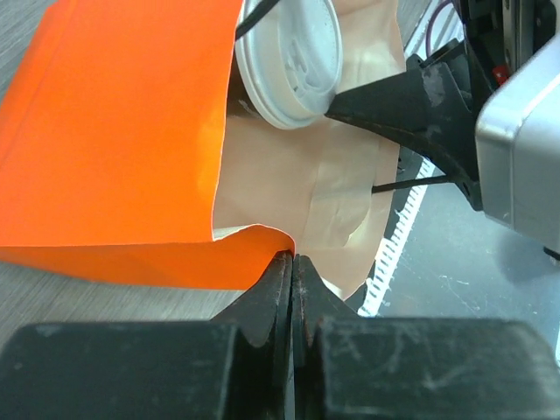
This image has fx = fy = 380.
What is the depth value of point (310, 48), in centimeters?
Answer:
Approximately 21.5 centimeters.
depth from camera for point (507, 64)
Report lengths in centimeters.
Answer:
Approximately 14.0 centimeters.
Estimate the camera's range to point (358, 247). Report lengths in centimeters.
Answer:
Approximately 20.9 centimeters.
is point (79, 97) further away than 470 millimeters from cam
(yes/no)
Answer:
No.
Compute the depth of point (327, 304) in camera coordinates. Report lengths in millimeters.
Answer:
Approximately 89 millimeters.
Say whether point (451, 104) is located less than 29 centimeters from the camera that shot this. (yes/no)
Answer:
Yes.
